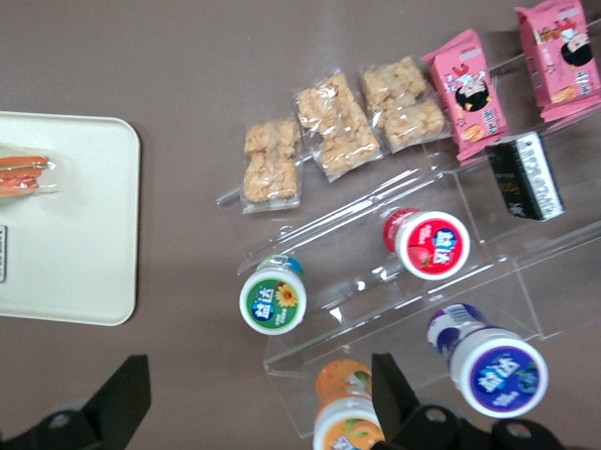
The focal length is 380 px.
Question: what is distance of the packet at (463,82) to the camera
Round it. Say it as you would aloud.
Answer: fifteen inches

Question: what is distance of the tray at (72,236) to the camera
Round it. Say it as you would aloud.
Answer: twenty inches

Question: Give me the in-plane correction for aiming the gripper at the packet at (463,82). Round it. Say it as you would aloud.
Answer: right seven inches, up seven inches

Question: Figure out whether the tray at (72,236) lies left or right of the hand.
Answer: left

